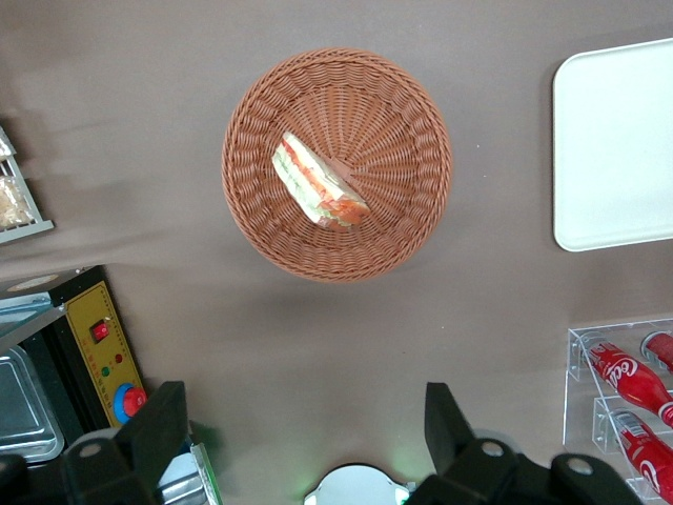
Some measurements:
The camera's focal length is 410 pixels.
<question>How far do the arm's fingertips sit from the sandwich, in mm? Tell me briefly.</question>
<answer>Roughly 338 millimetres.</answer>
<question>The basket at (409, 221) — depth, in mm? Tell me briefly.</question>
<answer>Somewhere near 558 millimetres.</answer>
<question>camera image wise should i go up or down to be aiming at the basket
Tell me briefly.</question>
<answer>Move the hand up.</answer>
